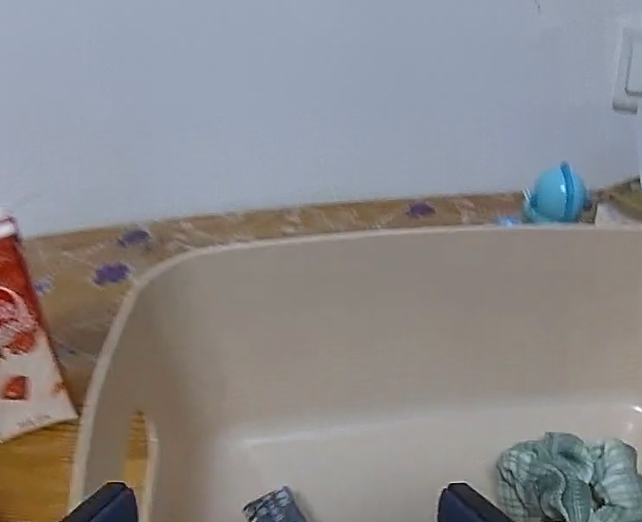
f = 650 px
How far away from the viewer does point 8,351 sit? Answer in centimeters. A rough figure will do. Estimated at 31 cm.
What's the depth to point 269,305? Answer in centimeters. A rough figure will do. I'd estimate 30 cm.
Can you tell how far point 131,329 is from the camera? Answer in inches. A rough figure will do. It's roughly 10 in from the lens.
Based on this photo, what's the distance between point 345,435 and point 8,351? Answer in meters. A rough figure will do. Around 0.19 m, point to point.
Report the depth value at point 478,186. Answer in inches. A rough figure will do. Approximately 23 in.
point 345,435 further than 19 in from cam no
